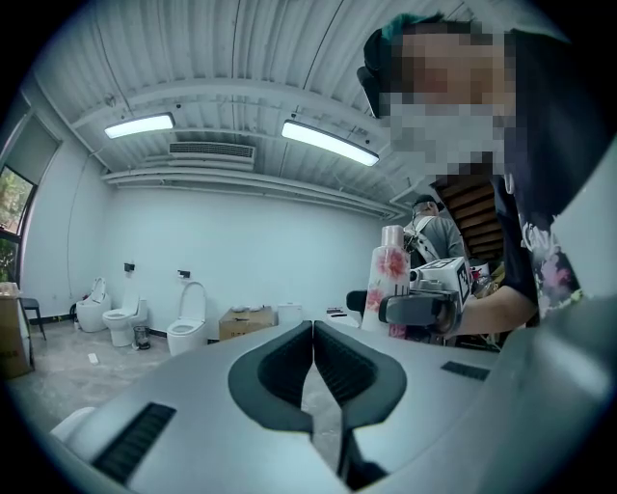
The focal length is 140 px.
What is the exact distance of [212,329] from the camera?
2.001 m

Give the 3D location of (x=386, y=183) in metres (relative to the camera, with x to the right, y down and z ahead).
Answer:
(1.659, -1.338, 2.741)

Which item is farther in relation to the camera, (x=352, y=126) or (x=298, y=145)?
(x=298, y=145)

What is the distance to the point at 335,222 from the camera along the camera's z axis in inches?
120.75

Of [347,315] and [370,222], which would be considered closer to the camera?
[347,315]

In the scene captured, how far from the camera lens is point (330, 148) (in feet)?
5.239

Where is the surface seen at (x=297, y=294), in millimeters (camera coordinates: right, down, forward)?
(-193, 873, 2548)

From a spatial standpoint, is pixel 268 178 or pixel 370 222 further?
pixel 370 222

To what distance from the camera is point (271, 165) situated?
8.046 feet

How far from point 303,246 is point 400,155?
2.371 metres

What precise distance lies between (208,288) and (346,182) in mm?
3306

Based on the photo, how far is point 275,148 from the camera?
81.06 inches

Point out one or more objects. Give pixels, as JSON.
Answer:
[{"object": "bottle", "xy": [390, 281]}]

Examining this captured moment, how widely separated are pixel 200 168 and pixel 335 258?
293.8 cm

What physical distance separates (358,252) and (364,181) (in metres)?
1.517

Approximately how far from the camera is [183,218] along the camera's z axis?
2.157 metres

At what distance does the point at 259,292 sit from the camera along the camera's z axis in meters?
2.365

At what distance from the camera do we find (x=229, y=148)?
1.734 meters
